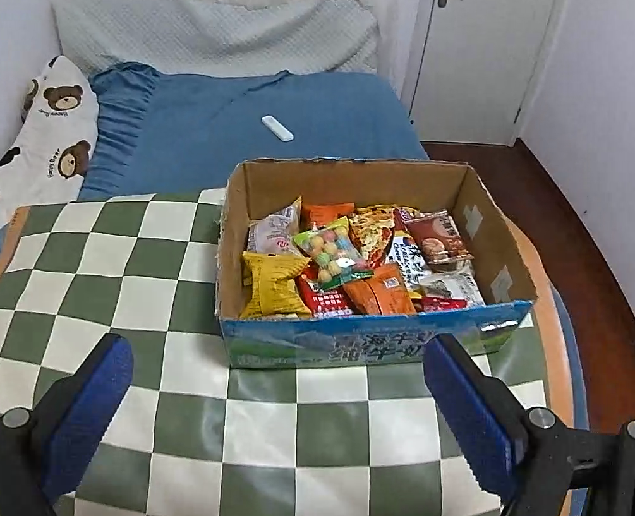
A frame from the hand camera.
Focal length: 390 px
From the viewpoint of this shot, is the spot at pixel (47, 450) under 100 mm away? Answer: Yes.
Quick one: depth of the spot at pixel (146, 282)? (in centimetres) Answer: 46.2 cm.
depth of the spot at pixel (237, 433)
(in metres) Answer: 0.376 m.
